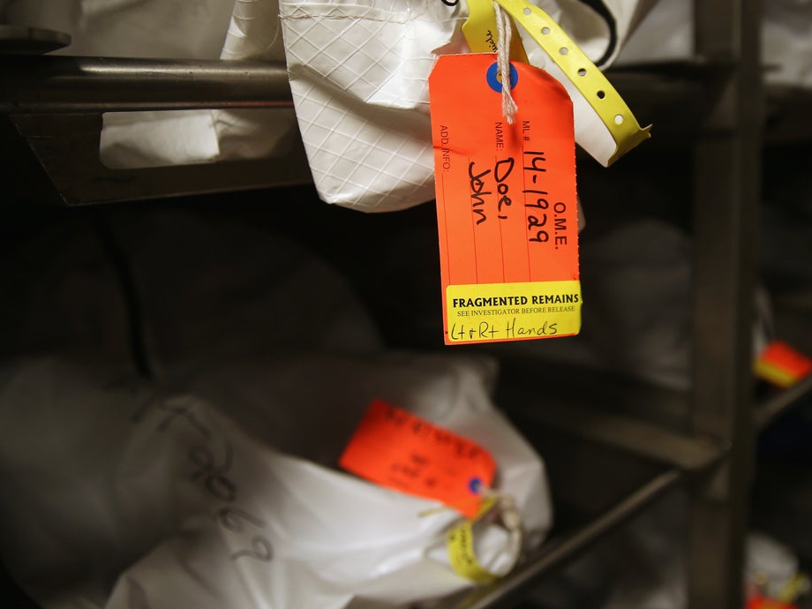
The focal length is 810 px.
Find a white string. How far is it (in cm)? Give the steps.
Pixel: (504, 63)
Opposite edges: (499, 4), (509, 124)
Size in pixels = √((509 − 499)² + (124 − 4)²) = 120 px
Real size ≈ 5.2 cm
Distance = focal length × real size ÷ size in pixels = 810 × 5.2 ÷ 120 = 35.1 cm
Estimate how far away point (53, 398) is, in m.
0.50
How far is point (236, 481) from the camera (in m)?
0.49
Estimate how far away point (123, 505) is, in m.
0.49
